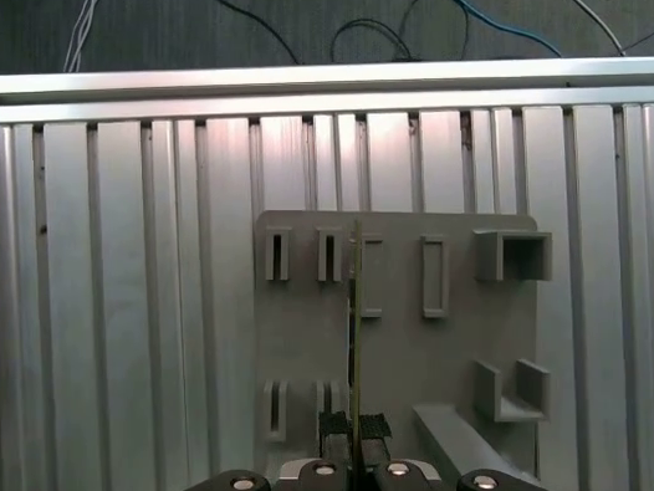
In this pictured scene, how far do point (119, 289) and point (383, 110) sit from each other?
236 mm

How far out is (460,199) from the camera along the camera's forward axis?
37.1cm

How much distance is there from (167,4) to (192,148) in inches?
39.96

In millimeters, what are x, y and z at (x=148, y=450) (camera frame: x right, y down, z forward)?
(-131, 151, 357)

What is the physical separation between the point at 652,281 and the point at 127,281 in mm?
397

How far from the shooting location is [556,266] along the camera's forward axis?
37.4 centimetres

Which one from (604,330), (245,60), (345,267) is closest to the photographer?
(345,267)

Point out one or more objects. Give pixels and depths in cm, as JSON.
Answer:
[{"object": "slatted metal tabletop", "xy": [111, 315], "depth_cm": 35.8}, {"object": "grey holder plate", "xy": [446, 353], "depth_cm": 36.2}]

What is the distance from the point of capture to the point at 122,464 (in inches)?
14.02

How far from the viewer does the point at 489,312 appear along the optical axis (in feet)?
1.19

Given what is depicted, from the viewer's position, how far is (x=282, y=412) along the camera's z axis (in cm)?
33.4

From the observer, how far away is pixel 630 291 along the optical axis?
378 mm

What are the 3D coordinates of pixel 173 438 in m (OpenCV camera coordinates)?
(-0.113, 0.142, 0.359)

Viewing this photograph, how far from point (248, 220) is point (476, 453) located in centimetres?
21.4

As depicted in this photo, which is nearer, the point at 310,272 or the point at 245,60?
the point at 310,272

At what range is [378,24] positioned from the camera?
3.964 feet

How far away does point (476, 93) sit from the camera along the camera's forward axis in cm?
37.3

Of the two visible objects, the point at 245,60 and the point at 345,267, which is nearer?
the point at 345,267
